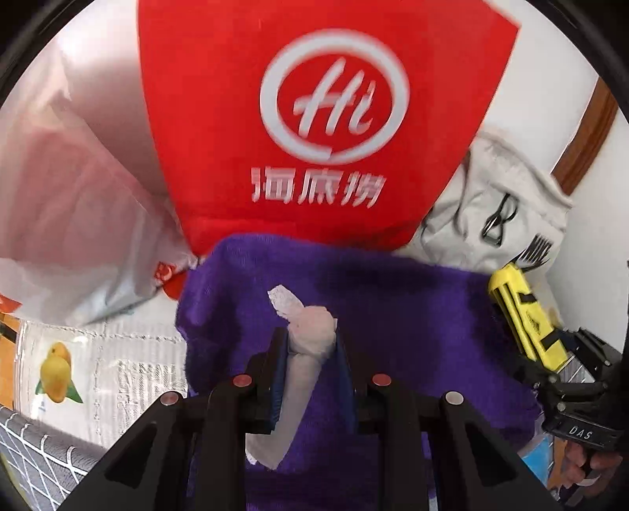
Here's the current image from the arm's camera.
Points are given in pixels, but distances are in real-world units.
distance from the spot at pixel 454,200 to the spot at pixel 442,410 is roughly 23.0 cm
The spot at pixel 442,410 is at a depth of 6.1 cm.
Looking through the camera, the spot at pixel 233,140 is about 12.4 cm away.
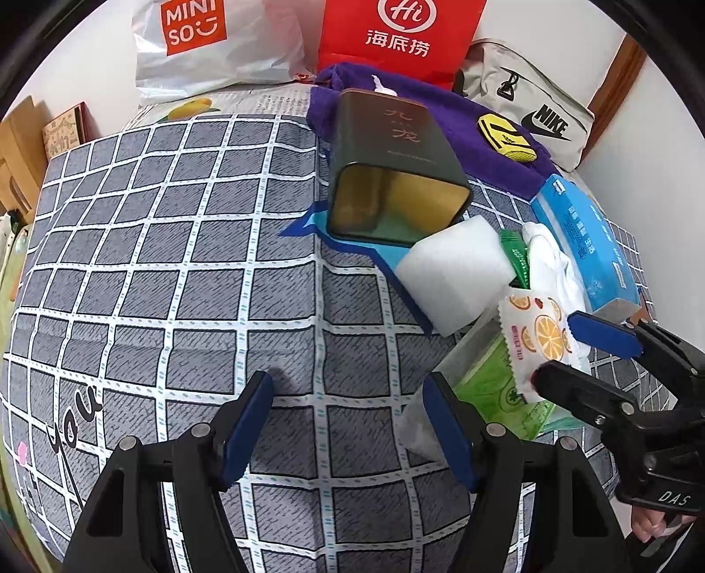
distance from the spot at pixel 328,521 to the spot at pixel 312,371 is roughly 7.5 cm
The spot at pixel 268,407 is at a depth of 10.5 cm.
Looking through the camera, the spot at pixel 294,122 is about 20.9 cm away.
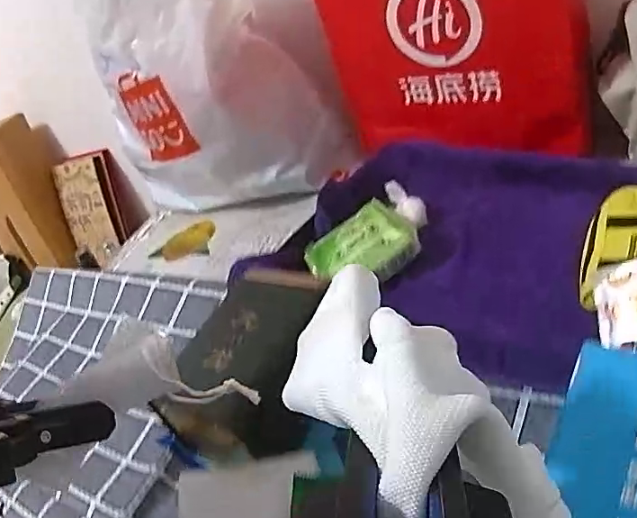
distance from the spot at pixel 456,404 to the spot at pixel 126,302 is roughly 45.5 cm
The spot at pixel 98,412 is at a depth of 23.0 cm.
Looking through the camera, the spot at pixel 358,367 is about 13.1 cm away.
